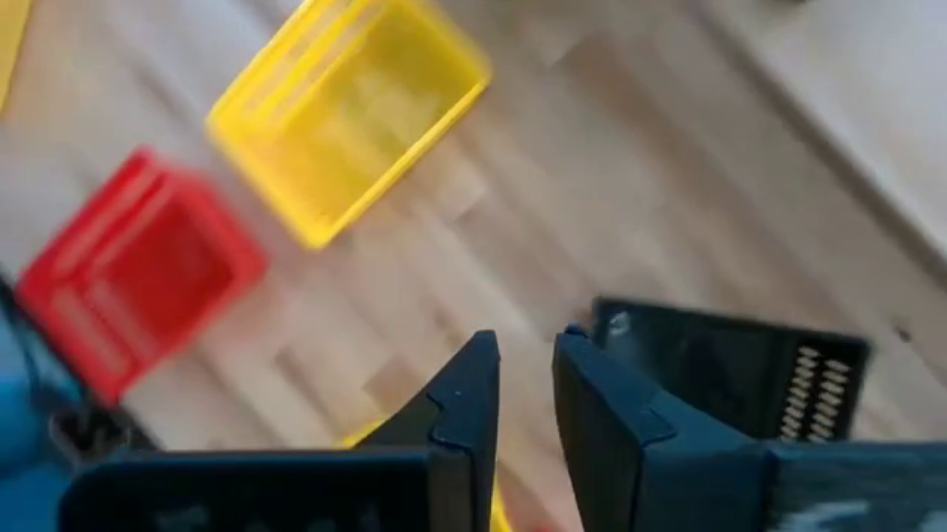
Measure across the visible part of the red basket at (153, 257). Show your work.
Actual size ≈ 12.1 cm
Edges: (81, 211), (193, 336)
Size in pixels = √((193 - 81)² + (336 - 211)²) = 168 px
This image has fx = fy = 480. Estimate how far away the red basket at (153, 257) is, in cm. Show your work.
Depth = focal length × actual size / size in pixels = 480 × 12.1 / 168 = 34.6 cm
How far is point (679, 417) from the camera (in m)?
0.07
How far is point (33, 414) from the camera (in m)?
0.37
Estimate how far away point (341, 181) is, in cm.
35.5
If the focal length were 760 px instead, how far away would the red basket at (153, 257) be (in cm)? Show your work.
Depth = focal length × actual size / size in pixels = 760 × 12.1 / 168 = 54.7 cm
